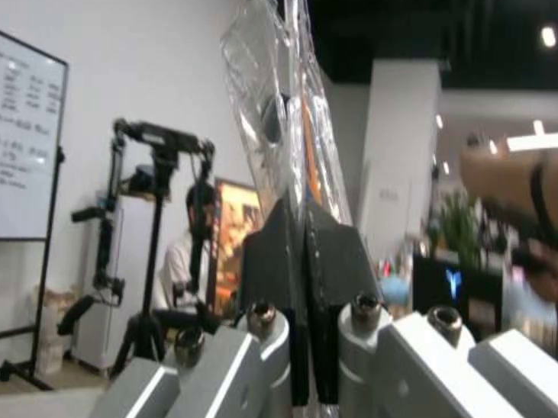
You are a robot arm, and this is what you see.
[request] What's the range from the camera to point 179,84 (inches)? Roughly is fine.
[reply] Close to 119 inches.
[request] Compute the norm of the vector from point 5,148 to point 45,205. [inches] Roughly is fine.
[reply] I get 13 inches.
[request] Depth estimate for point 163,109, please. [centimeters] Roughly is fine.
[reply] That's 291 centimeters.
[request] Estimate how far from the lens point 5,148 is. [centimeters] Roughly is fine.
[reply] Roughly 199 centimeters from the viewpoint.
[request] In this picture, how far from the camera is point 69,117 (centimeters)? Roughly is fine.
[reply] Close to 232 centimeters.
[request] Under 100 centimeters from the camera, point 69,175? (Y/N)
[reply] N
